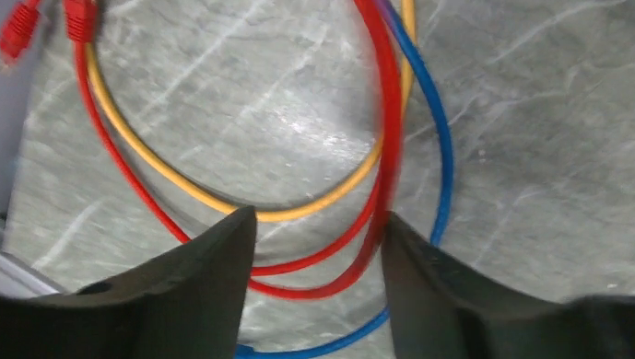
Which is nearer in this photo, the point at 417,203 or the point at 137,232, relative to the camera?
the point at 417,203

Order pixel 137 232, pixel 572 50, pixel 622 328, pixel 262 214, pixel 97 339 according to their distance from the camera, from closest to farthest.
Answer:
pixel 622 328 < pixel 97 339 < pixel 572 50 < pixel 262 214 < pixel 137 232

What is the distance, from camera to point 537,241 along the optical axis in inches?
8.07

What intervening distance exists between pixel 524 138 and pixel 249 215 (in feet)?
0.448

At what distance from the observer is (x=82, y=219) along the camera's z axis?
29.1cm

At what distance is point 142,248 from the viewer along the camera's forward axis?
285 mm

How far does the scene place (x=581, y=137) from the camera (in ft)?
0.591

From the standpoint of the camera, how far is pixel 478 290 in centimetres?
7.5

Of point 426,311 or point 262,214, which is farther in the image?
point 262,214

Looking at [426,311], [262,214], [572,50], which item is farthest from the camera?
[262,214]

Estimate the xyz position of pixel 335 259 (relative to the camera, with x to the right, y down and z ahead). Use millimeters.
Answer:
(12, 48, 244)

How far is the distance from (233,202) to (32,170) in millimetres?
155

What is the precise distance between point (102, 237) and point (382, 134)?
21.7 cm

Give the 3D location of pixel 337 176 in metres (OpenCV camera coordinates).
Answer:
(0.012, -0.002, 0.222)

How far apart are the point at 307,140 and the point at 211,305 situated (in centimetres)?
13.2

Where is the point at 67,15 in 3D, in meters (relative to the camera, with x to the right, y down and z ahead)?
(-0.136, -0.089, 0.218)

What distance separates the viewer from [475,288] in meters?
0.076

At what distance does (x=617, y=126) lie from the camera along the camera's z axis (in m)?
0.174

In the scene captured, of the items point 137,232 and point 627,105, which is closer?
point 627,105

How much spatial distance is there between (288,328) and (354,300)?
56mm

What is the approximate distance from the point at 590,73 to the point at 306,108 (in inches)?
5.28

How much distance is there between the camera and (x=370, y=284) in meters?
0.245

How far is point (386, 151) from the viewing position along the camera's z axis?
7.95 inches
